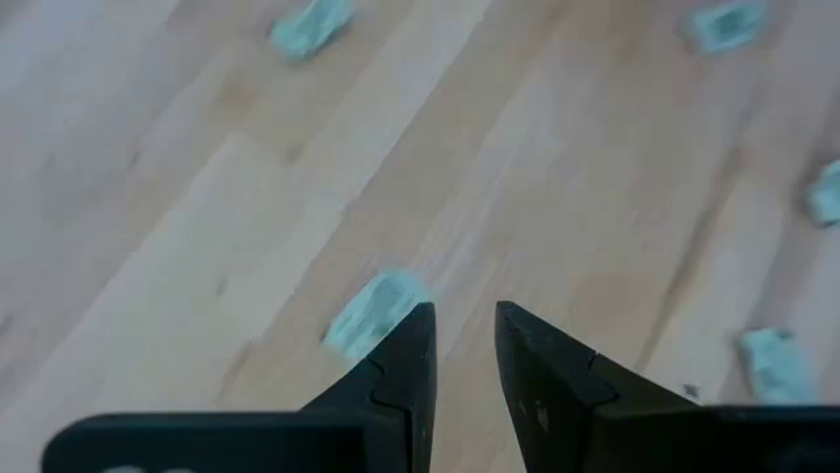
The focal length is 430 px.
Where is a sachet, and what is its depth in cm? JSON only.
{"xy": [372, 313], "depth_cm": 23.3}
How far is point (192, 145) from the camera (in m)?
0.260
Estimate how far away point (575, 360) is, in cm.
7.2
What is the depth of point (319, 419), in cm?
3.5
